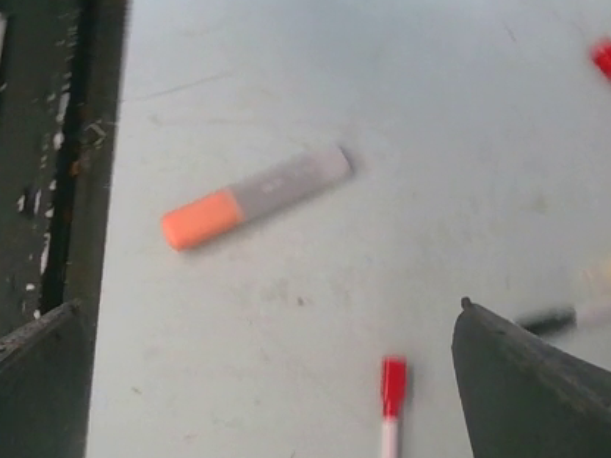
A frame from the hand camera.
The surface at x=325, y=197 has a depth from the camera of 395 mm.
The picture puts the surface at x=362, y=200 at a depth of 396 mm.
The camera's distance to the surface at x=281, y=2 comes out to 437 mm.
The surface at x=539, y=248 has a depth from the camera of 394 mm.
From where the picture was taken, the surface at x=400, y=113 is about 416 mm away.
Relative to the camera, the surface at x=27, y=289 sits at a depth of 363 mm.
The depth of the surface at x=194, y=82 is 414 mm.
